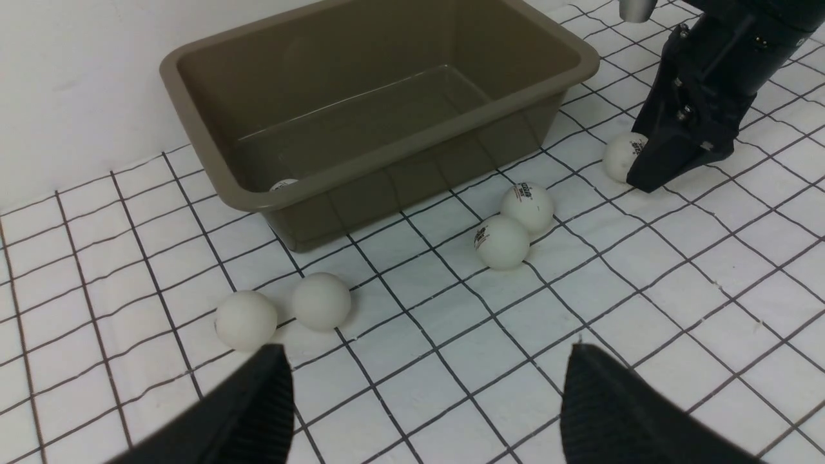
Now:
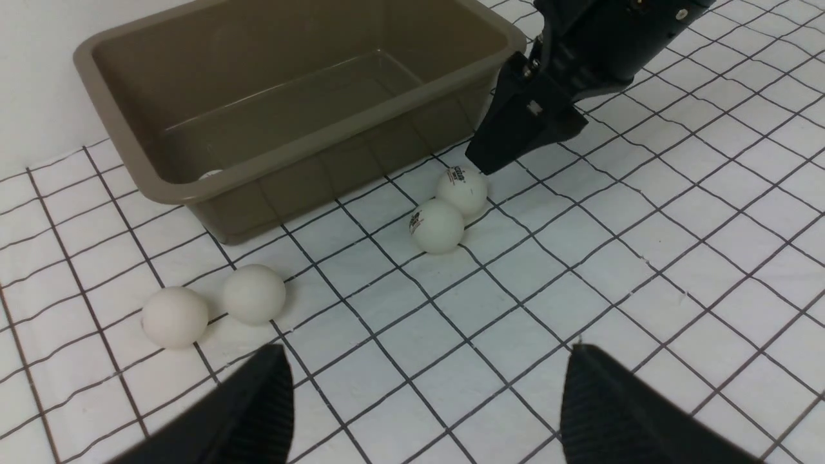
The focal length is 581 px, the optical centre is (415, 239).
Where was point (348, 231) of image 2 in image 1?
[412, 243]
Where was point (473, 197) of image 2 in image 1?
[539, 214]
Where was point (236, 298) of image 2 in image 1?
[303, 304]
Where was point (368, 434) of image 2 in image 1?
[429, 447]
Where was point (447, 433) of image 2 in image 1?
[508, 452]
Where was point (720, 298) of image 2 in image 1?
[798, 328]
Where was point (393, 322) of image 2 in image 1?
[455, 336]
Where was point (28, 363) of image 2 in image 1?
[108, 357]
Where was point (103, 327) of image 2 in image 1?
[177, 326]
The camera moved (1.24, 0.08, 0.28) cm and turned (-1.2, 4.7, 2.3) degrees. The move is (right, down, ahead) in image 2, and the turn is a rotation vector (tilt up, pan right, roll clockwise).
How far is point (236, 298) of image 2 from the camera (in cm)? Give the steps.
In image 1: (303, 304)
Lens distortion: small
Corrected for the turn = (303, 304) rotated by (1.2, -4.7, -2.3) degrees = (256, 298)
Parallax in x = 256 - 236 = 20 px
Pixels from centre = 256 - 415 = -159 px
Depth = (focal length * move right - pixels from centre * move ahead) / parallax = (581 * 1.24 - (-159) * 0.28) / 20 = (720.44 - (-44.52)) / 20 = 764.96 / 20 = 38.2 cm
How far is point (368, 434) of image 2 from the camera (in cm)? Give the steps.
In image 1: (429, 447)
Lens distortion: small
Corrected for the turn = (429, 447) rotated by (1.2, -4.7, -2.3) degrees = (389, 434)
Parallax in x = 389 - 368 = 21 px
Pixels from centre = 389 - 415 = -26 px
Depth = (focal length * move right - pixels from centre * move ahead) / parallax = (581 * 1.24 - (-26) * 0.28) / 21 = (720.44 - (-7.28)) / 21 = 727.72 / 21 = 34.7 cm
